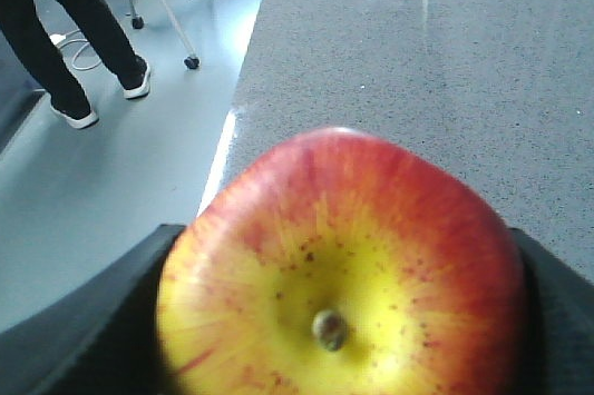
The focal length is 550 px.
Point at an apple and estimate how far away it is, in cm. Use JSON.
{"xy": [339, 280], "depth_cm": 9.3}
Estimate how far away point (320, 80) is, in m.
0.793
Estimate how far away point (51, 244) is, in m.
1.727
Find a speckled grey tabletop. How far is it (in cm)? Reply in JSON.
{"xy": [489, 46], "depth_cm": 82.7}
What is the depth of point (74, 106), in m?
2.122
